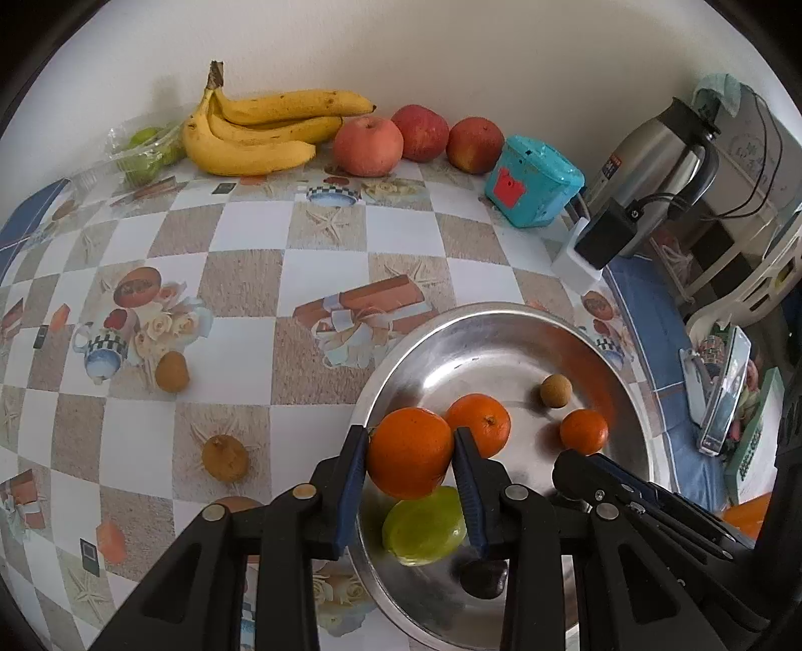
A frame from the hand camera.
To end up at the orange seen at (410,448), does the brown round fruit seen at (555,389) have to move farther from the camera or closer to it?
closer
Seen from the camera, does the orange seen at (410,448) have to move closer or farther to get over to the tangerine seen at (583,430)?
farther
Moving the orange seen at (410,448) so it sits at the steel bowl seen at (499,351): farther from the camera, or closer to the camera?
farther
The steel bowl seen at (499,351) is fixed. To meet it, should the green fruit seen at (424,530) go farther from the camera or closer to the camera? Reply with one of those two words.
farther
